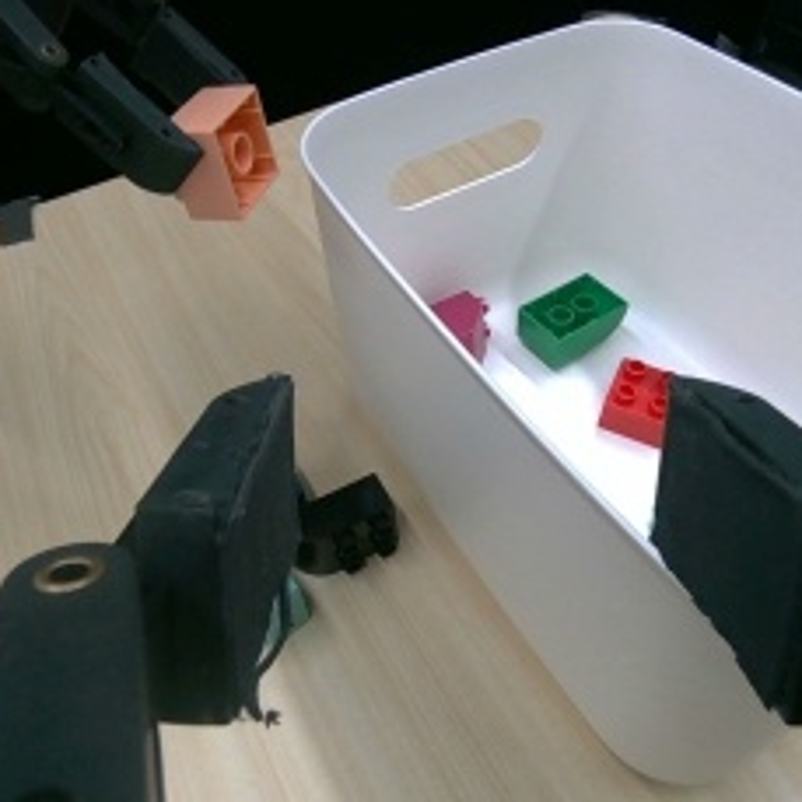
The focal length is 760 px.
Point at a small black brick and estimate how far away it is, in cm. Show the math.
Location: (348, 527)
Edge pixels: (331, 490), (358, 570)
Apparent size = √((358 - 331)² + (570 - 490)²) = 84 px
Actual size ≈ 3.5 cm
Depth = focal length × actual size / apparent size = 760 × 3.5 / 84 = 31.7 cm
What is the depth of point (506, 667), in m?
0.30
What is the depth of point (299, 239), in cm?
48.0
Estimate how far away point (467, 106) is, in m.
0.33
